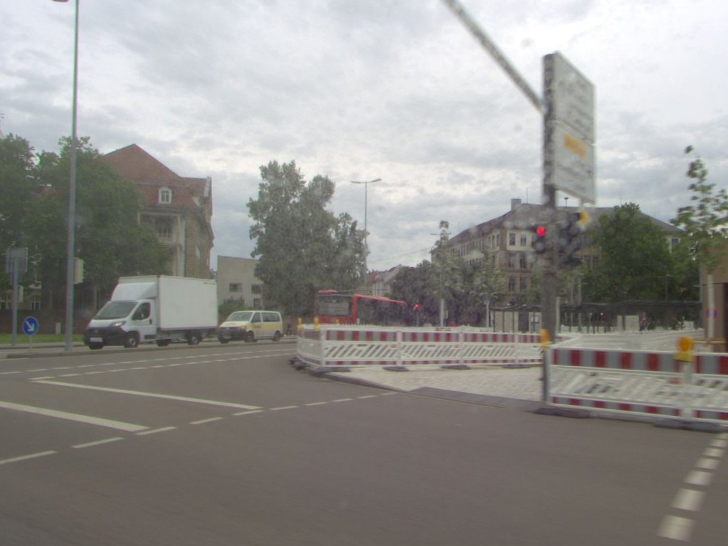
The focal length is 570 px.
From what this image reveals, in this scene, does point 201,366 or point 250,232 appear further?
point 250,232

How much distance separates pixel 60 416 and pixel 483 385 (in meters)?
7.88

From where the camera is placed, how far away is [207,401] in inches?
392

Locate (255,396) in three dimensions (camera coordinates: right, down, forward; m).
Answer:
(-1.96, 2.18, 10.54)

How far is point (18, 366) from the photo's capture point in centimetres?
1648

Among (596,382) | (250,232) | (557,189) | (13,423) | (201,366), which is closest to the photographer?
(13,423)

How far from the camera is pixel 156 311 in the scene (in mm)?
26682

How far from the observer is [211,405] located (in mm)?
9325

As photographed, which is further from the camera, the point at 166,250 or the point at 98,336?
the point at 166,250

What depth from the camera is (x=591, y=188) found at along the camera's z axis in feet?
35.3

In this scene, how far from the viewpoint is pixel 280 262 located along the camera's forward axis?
259ft

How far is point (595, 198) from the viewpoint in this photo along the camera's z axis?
1090 cm

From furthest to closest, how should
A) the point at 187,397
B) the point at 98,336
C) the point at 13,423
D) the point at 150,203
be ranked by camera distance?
1. the point at 150,203
2. the point at 98,336
3. the point at 187,397
4. the point at 13,423

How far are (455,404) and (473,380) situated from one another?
9.07 feet

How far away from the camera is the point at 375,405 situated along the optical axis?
9621 millimetres

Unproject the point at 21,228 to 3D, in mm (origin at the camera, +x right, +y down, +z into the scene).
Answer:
(-32419, -3928, 58423)

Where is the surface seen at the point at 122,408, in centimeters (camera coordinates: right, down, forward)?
(-368, 202, 908)

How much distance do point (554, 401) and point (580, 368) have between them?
2.25ft

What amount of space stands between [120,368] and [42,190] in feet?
170

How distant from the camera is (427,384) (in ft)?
40.6

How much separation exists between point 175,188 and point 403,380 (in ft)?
230

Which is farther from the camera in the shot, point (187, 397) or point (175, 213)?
point (175, 213)

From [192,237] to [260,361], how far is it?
59793 millimetres
